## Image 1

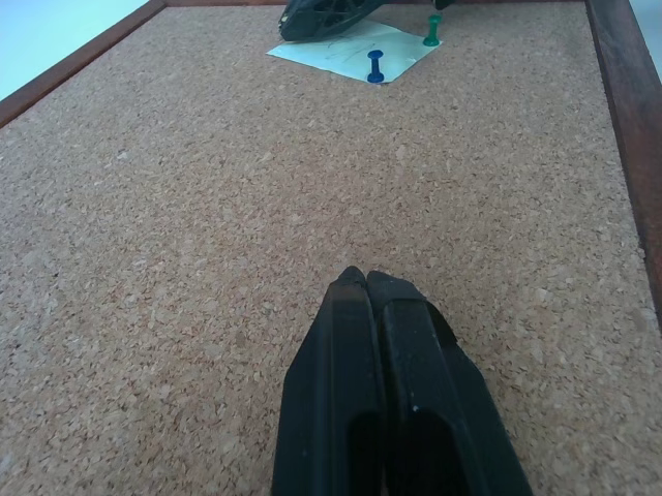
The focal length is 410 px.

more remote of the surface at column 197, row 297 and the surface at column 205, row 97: the surface at column 205, row 97
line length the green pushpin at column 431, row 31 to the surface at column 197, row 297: 17 centimeters
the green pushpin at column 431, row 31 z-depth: 20 centimeters
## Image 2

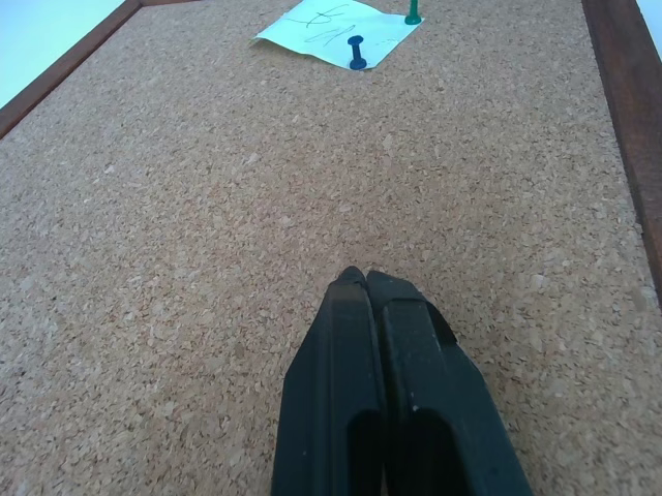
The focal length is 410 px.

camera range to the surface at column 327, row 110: 16 centimeters
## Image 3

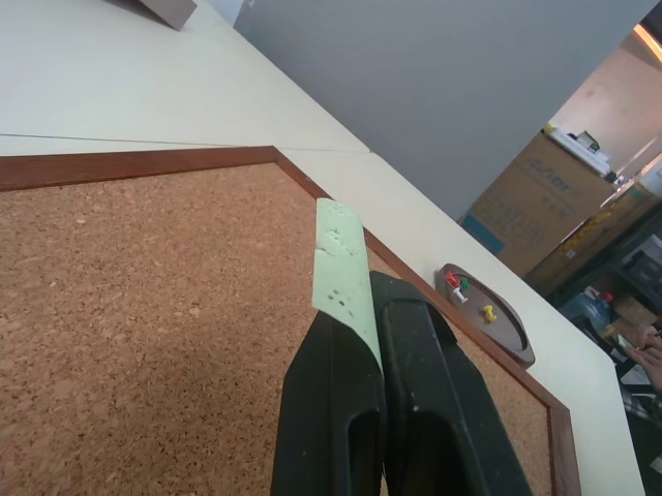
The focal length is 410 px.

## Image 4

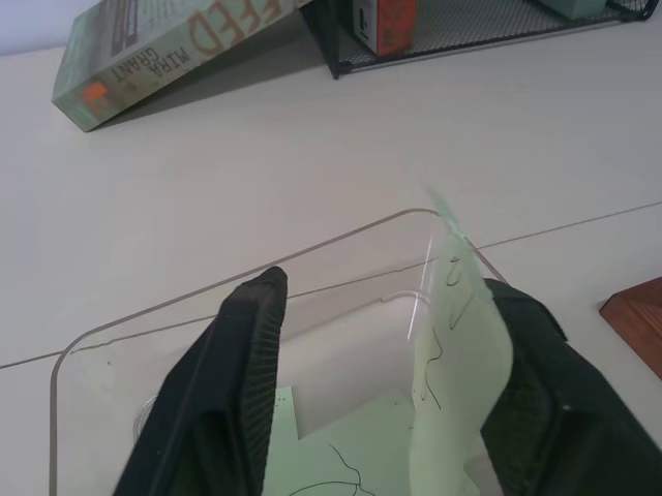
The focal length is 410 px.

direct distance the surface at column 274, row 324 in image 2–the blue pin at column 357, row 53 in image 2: 13 centimeters
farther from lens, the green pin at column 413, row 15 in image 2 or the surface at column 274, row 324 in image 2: the green pin at column 413, row 15 in image 2
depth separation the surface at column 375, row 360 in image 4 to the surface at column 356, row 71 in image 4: 18 centimeters
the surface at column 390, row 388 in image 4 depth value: 17 centimeters
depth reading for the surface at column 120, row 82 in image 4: 31 centimeters
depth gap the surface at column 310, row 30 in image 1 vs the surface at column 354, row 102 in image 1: 4 centimeters
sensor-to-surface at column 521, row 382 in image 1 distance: 9 centimeters
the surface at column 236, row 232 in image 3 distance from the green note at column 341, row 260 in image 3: 15 centimeters
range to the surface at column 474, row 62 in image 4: 35 centimeters
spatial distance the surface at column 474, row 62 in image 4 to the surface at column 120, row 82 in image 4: 29 centimeters
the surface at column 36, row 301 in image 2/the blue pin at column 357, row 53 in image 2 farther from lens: the blue pin at column 357, row 53 in image 2
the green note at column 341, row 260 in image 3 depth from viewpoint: 7 centimeters
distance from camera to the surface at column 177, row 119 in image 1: 18 centimeters
